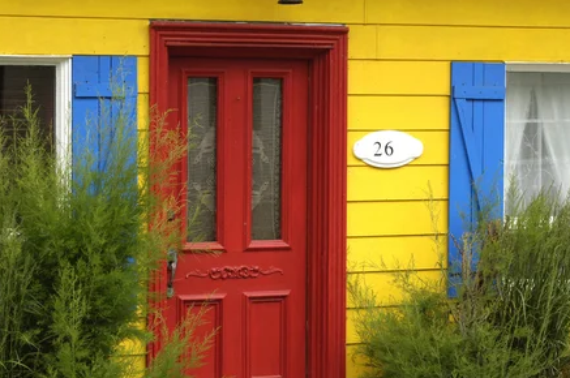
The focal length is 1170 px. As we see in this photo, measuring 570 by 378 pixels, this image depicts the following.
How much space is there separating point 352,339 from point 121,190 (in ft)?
6.11

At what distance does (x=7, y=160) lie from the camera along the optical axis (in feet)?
18.9

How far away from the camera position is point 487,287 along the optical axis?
21.2 ft

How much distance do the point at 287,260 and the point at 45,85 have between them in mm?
1722

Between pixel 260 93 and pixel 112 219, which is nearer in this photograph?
pixel 112 219

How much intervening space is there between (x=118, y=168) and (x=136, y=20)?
1.05 meters

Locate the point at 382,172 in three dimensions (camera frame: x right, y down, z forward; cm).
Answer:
(57, -9, 680)

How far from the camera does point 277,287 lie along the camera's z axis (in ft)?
22.4

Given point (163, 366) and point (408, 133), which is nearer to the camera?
point (163, 366)

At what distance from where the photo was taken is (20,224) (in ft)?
18.3

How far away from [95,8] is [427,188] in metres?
2.17

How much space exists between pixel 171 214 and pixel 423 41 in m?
1.85

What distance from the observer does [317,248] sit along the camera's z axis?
22.2 feet

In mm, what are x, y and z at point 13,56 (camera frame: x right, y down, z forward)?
(-1427, -696, 6146)

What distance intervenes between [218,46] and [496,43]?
1699 mm

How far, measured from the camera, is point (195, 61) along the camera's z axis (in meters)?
6.63

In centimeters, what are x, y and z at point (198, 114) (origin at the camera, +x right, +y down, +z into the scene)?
(-49, -43, 666)

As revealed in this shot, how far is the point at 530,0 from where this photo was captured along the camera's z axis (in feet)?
23.1

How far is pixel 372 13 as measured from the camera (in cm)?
672

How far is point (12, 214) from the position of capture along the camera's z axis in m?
5.59
